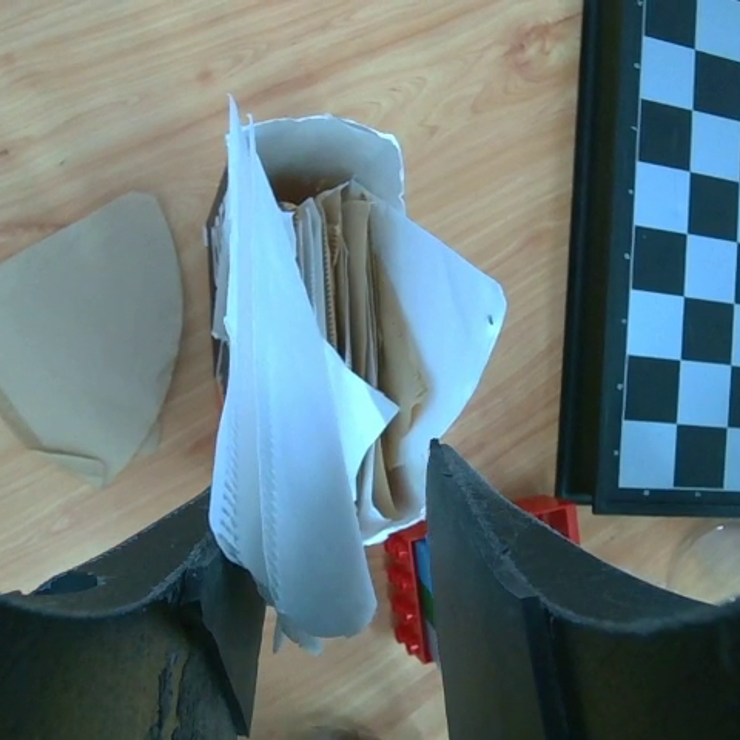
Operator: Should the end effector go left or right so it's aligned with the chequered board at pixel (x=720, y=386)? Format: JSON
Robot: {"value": "right"}
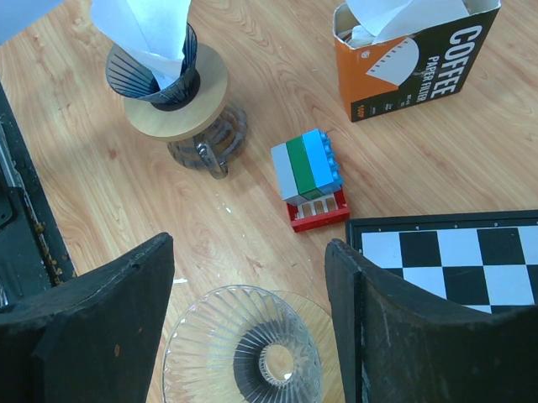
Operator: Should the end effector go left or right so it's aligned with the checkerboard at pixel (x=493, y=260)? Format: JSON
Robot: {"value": "right"}
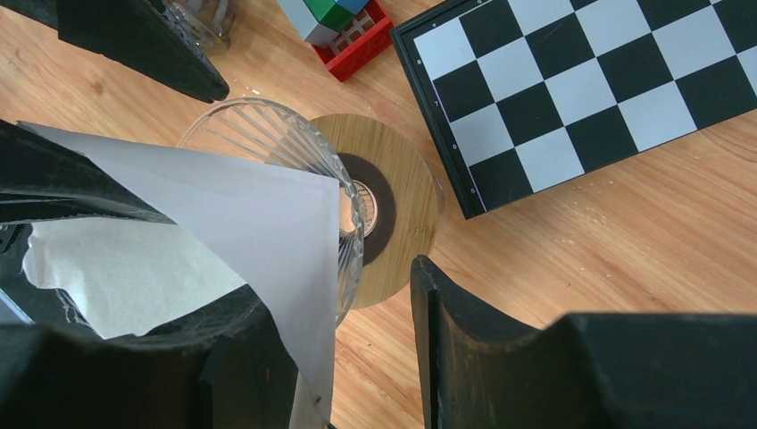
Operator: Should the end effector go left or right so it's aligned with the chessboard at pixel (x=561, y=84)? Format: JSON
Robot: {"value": "right"}
